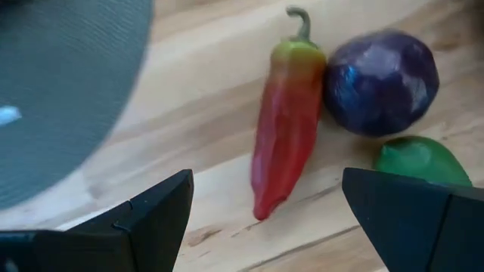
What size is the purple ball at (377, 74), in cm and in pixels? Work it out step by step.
Real size ≈ 6.2 cm
Endpoints: (367, 34), (392, 134)
Apparent size = √((392 - 367)² + (134 - 34)²) = 103 px
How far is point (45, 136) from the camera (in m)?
0.194
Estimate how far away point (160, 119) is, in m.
0.194
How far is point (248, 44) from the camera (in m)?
0.184
